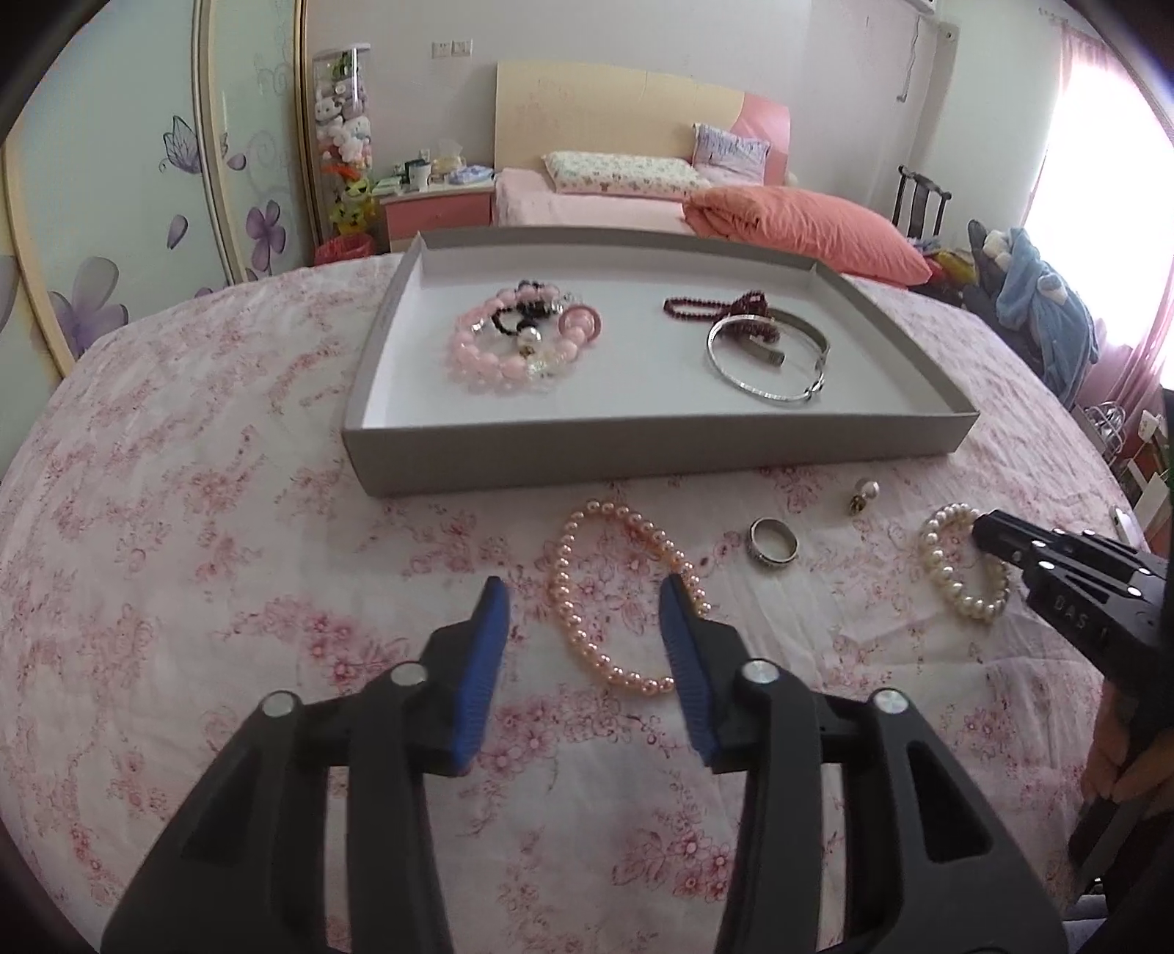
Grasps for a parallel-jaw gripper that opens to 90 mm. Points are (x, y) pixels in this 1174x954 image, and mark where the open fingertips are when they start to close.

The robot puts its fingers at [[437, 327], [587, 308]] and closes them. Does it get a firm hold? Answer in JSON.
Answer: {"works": true}

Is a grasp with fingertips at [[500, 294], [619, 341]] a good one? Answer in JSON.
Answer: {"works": true}

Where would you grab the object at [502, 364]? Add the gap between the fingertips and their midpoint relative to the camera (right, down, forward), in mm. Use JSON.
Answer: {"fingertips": [[444, 339], [606, 328]], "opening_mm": 90, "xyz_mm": [-32, -80, 235]}

